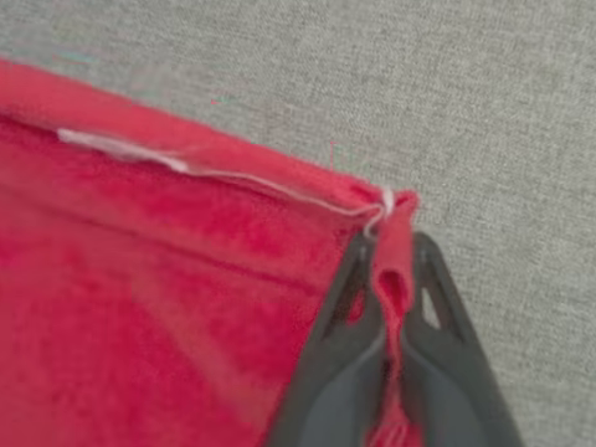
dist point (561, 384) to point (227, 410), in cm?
around 8.2cm
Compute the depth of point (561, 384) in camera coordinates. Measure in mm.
around 146mm
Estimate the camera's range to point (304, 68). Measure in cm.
around 17.5cm
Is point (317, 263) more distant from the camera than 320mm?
nope
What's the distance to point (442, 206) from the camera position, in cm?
around 16.0cm
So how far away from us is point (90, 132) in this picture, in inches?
around 6.7in
